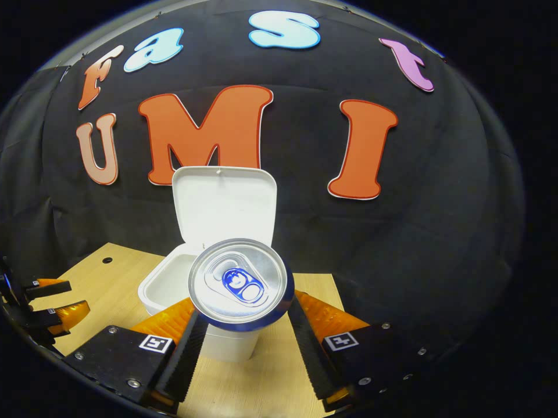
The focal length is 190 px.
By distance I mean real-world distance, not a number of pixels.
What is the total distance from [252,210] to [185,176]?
131 mm

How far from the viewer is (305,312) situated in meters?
0.105

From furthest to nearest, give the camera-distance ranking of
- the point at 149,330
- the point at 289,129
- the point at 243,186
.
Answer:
the point at 289,129
the point at 243,186
the point at 149,330

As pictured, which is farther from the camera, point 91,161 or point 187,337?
point 91,161

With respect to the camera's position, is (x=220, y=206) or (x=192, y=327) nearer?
(x=192, y=327)

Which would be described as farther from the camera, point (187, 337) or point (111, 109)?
point (111, 109)

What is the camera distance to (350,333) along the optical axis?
2.68 inches

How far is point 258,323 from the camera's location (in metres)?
0.089

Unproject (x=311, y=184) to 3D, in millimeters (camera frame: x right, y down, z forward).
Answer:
(78, -66, 439)

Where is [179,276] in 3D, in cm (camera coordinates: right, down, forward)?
(-17.9, 14.3, 29.1)

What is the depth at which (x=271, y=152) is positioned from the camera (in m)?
0.396

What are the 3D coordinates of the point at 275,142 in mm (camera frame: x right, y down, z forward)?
(-2, -163, 384)

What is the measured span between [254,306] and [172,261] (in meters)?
0.254

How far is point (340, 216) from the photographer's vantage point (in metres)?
0.486

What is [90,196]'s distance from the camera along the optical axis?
45.3 centimetres

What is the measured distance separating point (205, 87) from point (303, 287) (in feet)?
2.268

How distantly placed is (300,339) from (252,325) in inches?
1.25

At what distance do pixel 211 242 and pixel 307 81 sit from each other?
435 millimetres

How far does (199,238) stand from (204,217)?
55 mm

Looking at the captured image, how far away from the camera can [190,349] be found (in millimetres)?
64

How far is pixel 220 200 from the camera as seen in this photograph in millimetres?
299

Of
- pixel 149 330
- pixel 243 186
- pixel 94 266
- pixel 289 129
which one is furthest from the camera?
pixel 94 266

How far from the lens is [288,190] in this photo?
1.471ft
